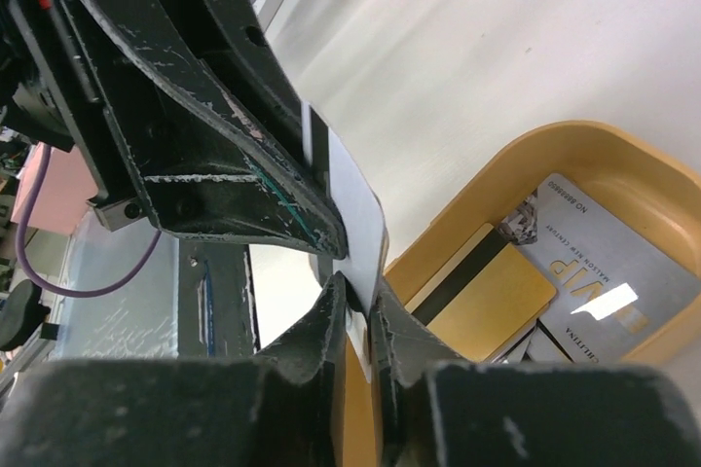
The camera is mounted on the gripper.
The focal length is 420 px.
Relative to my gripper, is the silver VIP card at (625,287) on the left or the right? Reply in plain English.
The silver VIP card at (625,287) is positioned to the gripper's right.
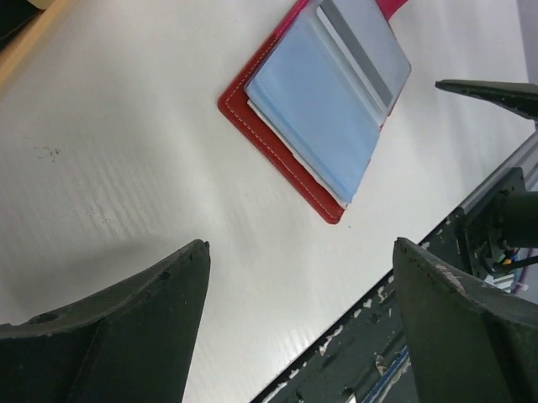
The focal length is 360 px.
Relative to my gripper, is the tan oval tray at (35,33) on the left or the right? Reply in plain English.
The tan oval tray at (35,33) is positioned to the gripper's left.
